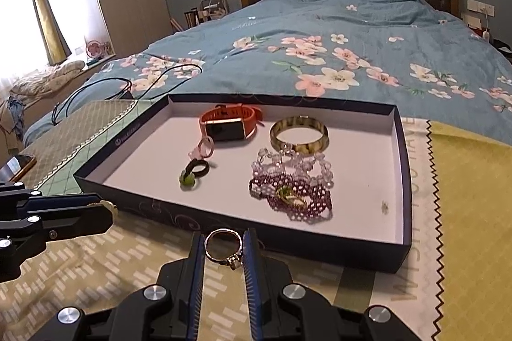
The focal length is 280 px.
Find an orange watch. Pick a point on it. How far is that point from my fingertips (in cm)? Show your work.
Where the fingertips would meet: at (224, 248), depth ~ 12.9 cm
Orange watch: at (230, 122), depth ~ 29.5 cm
Ahead = object depth - fingertip depth = 29.5 - 12.9 = 16.6 cm
Right of the fingertips ~ 0.8 cm
Down from the fingertips ~ -8.8 cm
Total distance = sqrt(ahead**2 + right**2 + down**2) = sqrt(16.6**2 + 0.8**2 + (-8.8)**2) = 18.8 cm
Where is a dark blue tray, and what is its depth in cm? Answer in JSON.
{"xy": [398, 174], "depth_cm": 20.9}
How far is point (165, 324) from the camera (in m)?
0.070
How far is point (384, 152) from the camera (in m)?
0.247
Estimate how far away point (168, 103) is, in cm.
38.7
